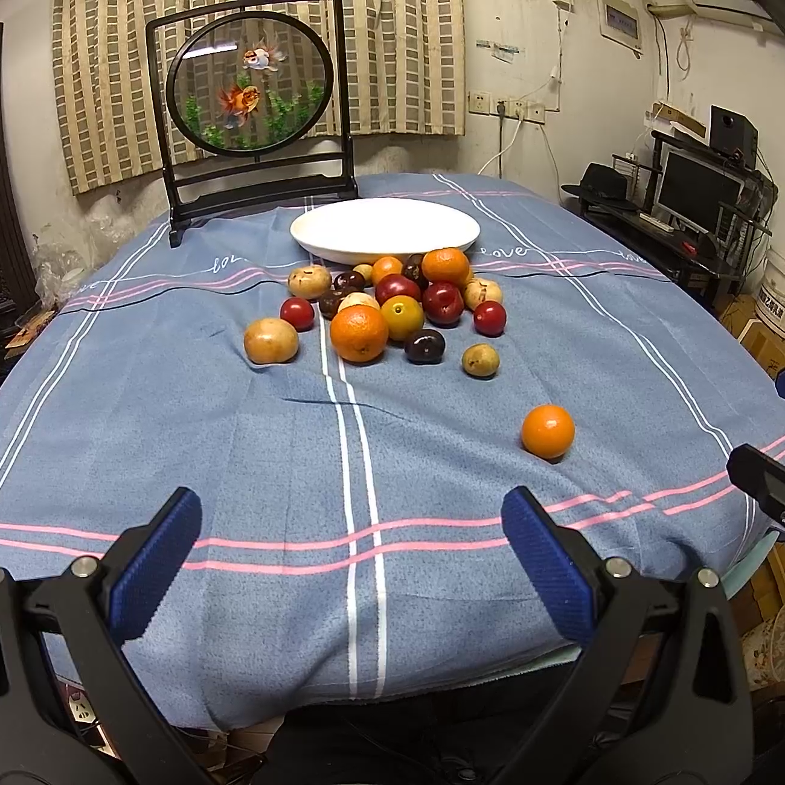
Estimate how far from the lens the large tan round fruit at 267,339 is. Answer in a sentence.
The large tan round fruit at 267,339 appears at a camera distance of 289 millimeters.

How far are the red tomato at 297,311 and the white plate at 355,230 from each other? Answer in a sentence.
From the red tomato at 297,311 to the white plate at 355,230 it is 259 millimeters.

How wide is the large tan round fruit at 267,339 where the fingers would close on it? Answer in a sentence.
The large tan round fruit at 267,339 is roughly 45 millimeters across.

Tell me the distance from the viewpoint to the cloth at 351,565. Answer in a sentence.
Looking through the camera, the cloth at 351,565 is about 157 millimeters away.

